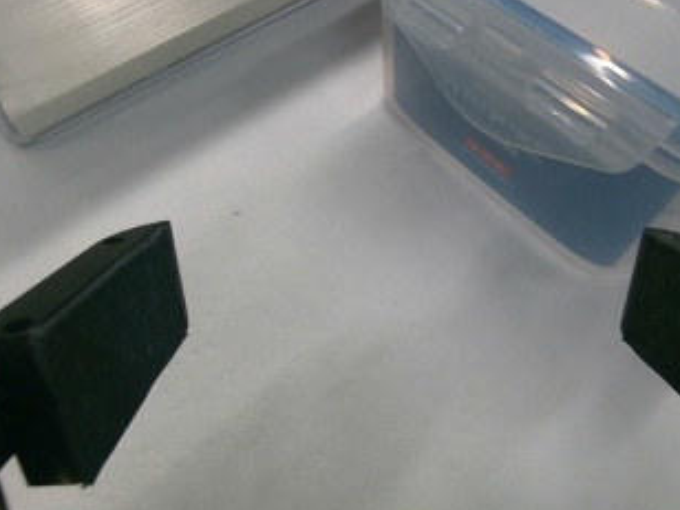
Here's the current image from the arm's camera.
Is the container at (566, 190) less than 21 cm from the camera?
Yep
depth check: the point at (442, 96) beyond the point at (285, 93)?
Nope
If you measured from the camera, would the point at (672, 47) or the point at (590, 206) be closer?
The point at (590, 206)
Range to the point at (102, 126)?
Approximately 19.0 cm
